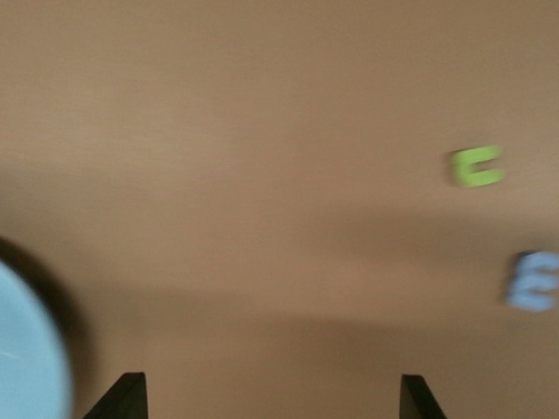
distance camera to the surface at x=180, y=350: 11.2 in.
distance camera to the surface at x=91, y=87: 11.0 in.
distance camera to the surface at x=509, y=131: 10.5 in.
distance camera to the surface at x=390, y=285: 10.8 in.
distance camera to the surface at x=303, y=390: 11.1 in.
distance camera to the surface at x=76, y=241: 11.2 in.
